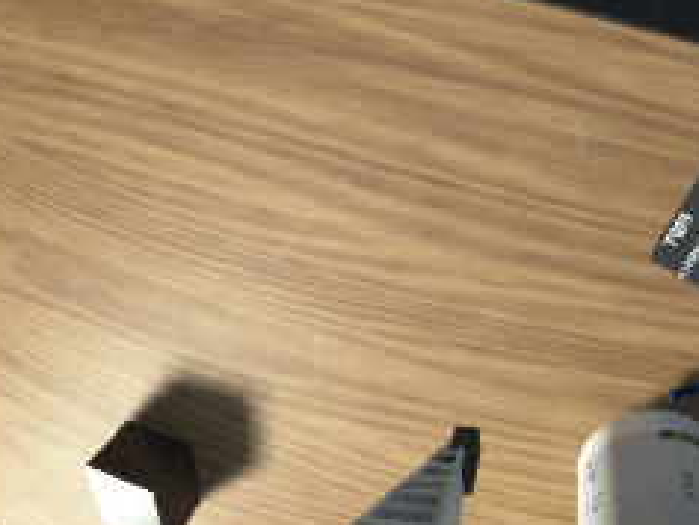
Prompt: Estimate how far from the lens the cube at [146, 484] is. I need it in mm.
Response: Estimated at 319 millimetres.

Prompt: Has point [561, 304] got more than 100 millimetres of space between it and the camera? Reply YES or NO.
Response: YES.

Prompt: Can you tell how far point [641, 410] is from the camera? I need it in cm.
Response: Close to 25.6 centimetres.

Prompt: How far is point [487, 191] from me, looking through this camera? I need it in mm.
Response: Somewhere near 243 millimetres.

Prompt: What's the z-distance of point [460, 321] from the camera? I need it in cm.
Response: 26.8 centimetres.

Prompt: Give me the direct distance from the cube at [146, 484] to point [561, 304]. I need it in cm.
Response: Approximately 23.1 centimetres.

